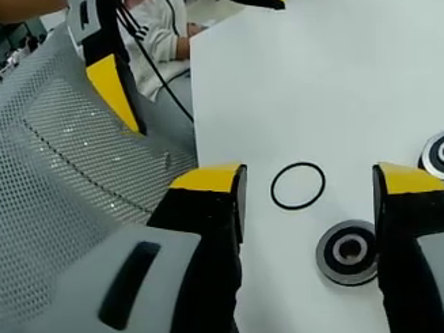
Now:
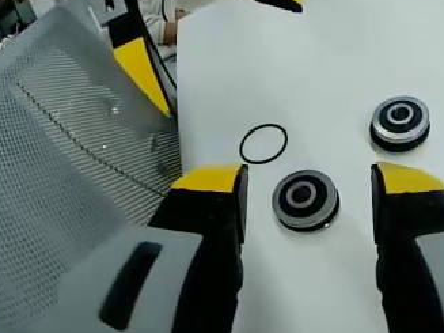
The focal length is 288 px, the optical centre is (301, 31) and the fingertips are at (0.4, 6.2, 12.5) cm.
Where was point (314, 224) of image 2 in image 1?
[364, 280]
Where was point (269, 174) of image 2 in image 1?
[309, 223]
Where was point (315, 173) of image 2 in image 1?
[363, 223]
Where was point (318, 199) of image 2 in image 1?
[368, 254]
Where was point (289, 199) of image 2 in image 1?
[336, 253]
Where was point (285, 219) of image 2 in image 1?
[332, 275]
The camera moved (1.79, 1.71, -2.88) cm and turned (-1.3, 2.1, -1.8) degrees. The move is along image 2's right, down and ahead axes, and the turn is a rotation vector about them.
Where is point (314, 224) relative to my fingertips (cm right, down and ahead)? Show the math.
In image 1: (364, 280)
Lens distortion: too large to triangulate
Depth by eye ~ 13.9 cm
Right of the camera ~ 0.7 cm
Down from the camera ~ 11.1 cm
From the fingertips = (right, down, depth) - fingertips = (0.7, 11.1, 13.9) - (0.4, 6.2, 12.5) = (0.3, 4.9, 1.4) cm
Between the fingers? no
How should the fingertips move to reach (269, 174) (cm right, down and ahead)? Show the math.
In image 1: (309, 223)
Lens distortion: too large to triangulate
Depth by eye ~ 19.7 cm
Right of the camera ~ -2.4 cm
Down from the camera ~ 10.8 cm
From the fingertips = (right, down, depth) - fingertips = (-2.4, 10.8, 19.7) - (0.4, 6.2, 12.5) = (-2.8, 4.6, 7.2) cm
Between the fingers? no
